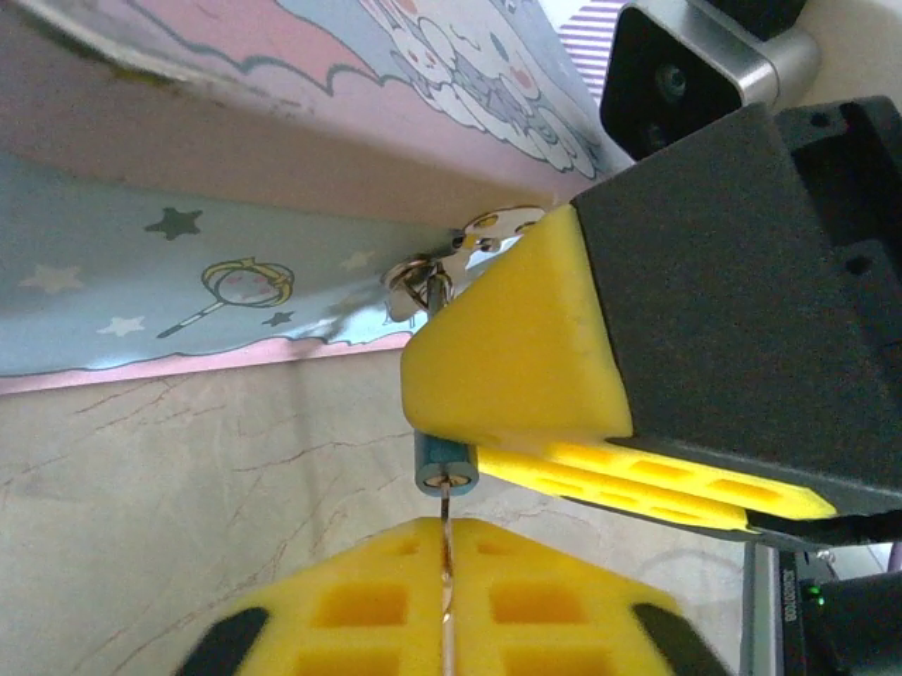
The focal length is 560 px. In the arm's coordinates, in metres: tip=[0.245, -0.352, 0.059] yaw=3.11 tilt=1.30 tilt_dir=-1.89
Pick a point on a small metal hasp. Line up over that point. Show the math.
Small metal hasp: at (420, 282)
Where the gripper would land: (447, 549)
Gap right in the image ≈ -0.011 m
Gap up in the image ≈ 0.056 m
Image right, in the arm's axes = (cos(yaw), sin(yaw)) = (cos(3.11), sin(3.11)) = (-1.000, 0.032)
Image up, in the arm's axes = (-sin(yaw), cos(yaw)) = (-0.032, -1.000)
Move = gap right × image right + gap up × image up = -0.011 × (-1.000, 0.032) + 0.056 × (-0.032, -1.000) = (0.009, -0.056) m
New position = tip + move = (0.245, -0.352) + (0.009, -0.056) = (0.254, -0.408) m
Distance to move = √(0.009² + (-0.056)²) = 0.057 m
Lined up before moving (within 0.02 m)? 0.057 ≥ 0.02, so no
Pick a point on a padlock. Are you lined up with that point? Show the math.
Padlock: at (448, 465)
Where the gripper would land: (447, 549)
Gap right in the image ≈ -0.002 m
Gap up in the image ≈ 0.014 m
Image right, in the arm's axes = (cos(yaw), sin(yaw)) = (cos(3.11), sin(3.11)) = (-1.000, 0.032)
Image up, in the arm's axes = (-sin(yaw), cos(yaw)) = (-0.032, -1.000)
Move = gap right × image right + gap up × image up = -0.002 × (-1.000, 0.032) + 0.014 × (-0.032, -1.000) = (0.002, -0.014) m
New position = tip + move = (0.245, -0.352) + (0.002, -0.014) = (0.247, -0.366) m
Distance to move = √(0.002² + (-0.014)²) = 0.014 m
Lined up (within 0.02 m)? 0.014 < 0.02, so yes
